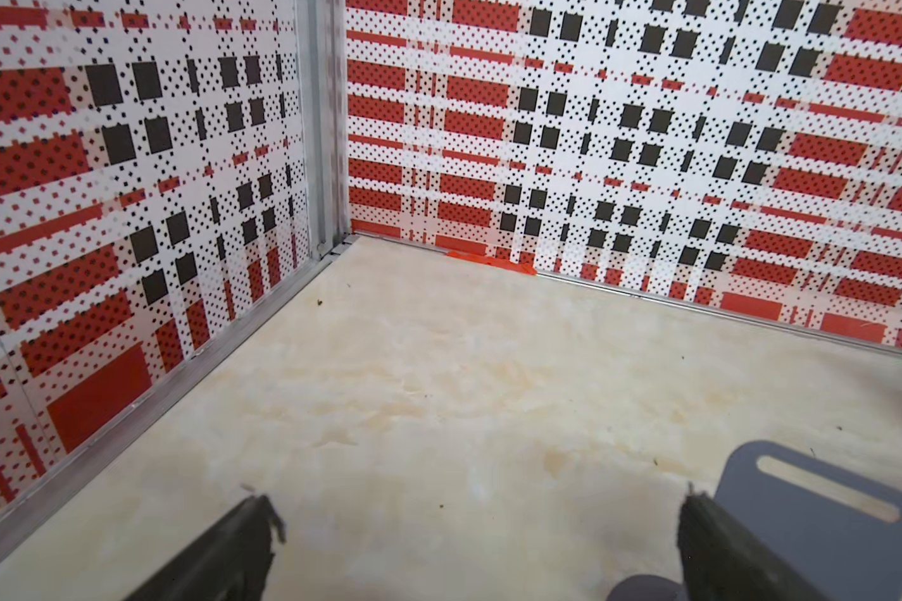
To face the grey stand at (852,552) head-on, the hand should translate 118 millimeters right and 42 millimeters down.
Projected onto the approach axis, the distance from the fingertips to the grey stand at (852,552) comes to 20 millimeters.
